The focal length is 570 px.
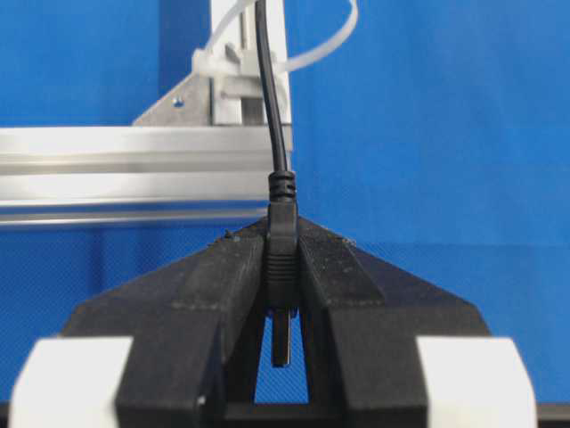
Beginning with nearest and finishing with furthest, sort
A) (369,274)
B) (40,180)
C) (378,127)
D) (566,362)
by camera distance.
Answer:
(369,274), (40,180), (566,362), (378,127)

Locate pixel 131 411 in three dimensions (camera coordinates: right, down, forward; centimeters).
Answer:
(-1.5, 2.1, 5.8)

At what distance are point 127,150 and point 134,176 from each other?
0.034 feet

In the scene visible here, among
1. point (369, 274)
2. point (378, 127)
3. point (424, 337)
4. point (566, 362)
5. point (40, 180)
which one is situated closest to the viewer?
point (424, 337)

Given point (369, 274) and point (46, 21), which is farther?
point (46, 21)

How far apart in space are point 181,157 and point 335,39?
0.221ft

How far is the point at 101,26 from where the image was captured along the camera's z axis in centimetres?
24.8

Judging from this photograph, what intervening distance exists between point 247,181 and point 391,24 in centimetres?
11.9

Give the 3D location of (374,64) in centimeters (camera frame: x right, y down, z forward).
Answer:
(4.5, -6.6, 25.6)

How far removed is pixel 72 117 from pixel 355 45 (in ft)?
0.421

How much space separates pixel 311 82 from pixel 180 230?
0.088m

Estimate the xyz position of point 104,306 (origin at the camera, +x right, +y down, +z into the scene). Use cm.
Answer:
(-2.2, 1.3, 7.5)

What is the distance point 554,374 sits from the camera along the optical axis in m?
0.215

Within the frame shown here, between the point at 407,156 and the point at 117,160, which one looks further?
the point at 407,156

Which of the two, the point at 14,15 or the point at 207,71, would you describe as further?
the point at 14,15

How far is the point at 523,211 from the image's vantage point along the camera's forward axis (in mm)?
238

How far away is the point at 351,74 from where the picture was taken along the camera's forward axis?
25.3 centimetres

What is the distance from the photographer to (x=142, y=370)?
63 millimetres

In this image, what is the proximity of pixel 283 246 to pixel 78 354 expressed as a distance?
66 millimetres

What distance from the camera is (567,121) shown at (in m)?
0.257

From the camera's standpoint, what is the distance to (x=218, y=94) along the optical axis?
20.9 cm

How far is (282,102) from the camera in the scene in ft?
0.694

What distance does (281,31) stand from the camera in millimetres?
223
